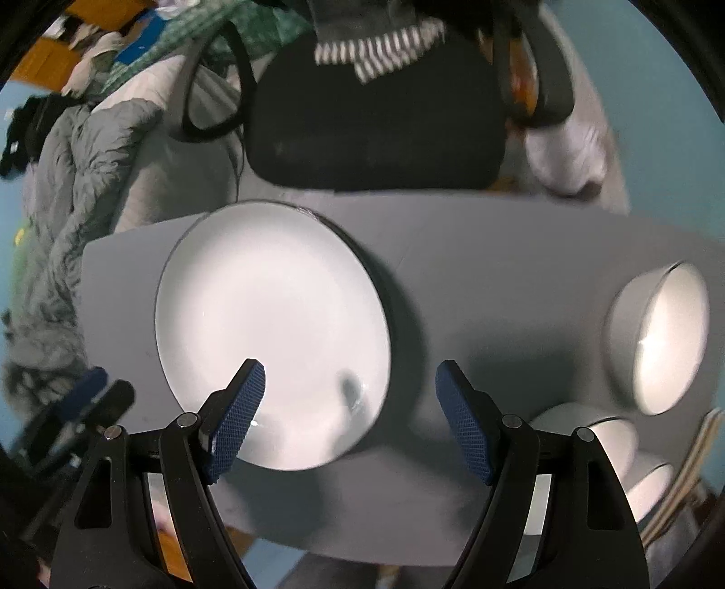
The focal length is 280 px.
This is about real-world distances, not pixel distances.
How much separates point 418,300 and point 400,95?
390 millimetres

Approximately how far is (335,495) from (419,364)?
152 millimetres

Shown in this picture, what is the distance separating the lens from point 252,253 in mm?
178

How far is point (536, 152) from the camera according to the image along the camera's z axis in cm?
46.3

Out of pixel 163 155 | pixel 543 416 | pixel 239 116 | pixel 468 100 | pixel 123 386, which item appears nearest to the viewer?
pixel 123 386

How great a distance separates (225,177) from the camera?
2.886ft

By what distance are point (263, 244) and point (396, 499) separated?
0.233 meters

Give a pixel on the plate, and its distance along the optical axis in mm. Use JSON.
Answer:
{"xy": [272, 326], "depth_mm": 191}

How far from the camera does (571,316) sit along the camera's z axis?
0.156 meters

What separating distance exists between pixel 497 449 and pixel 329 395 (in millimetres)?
133

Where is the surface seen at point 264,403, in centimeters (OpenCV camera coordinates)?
(-6.6, 8.3, 19.6)

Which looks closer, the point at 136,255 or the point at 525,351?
the point at 525,351

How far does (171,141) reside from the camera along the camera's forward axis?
0.614 m

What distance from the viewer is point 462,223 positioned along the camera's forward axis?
0.555ft

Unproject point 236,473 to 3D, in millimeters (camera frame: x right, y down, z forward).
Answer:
(-121, 188, 231)

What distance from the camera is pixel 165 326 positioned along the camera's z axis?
17.9 centimetres

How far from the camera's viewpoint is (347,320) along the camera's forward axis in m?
0.170

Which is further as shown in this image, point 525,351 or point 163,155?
point 163,155
